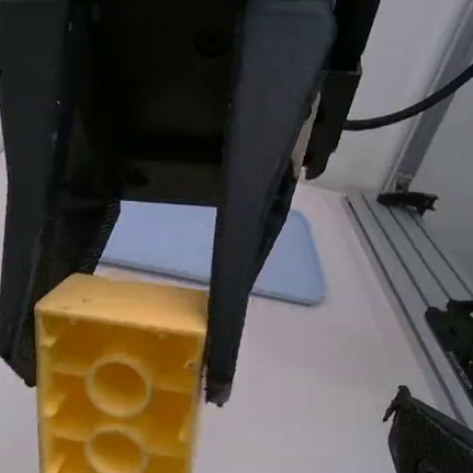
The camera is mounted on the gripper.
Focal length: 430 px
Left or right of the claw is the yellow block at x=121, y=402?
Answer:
I'm going with left.
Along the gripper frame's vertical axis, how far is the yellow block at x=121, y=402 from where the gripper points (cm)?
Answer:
Should be 1 cm up.
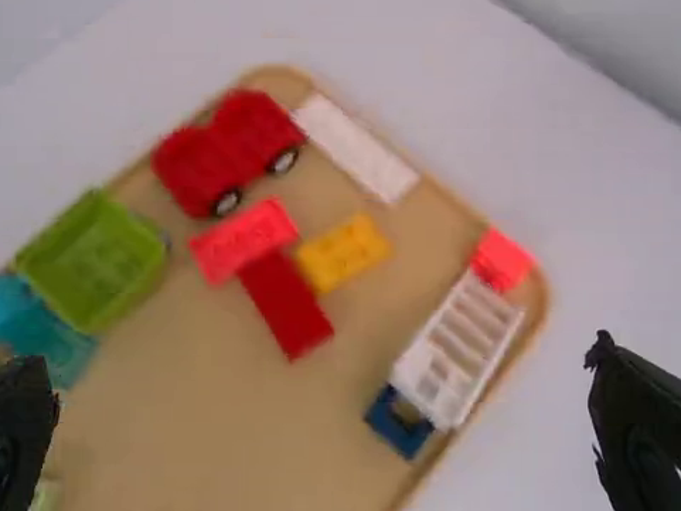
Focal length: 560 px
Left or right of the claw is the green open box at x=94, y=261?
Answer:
I'm going with left.
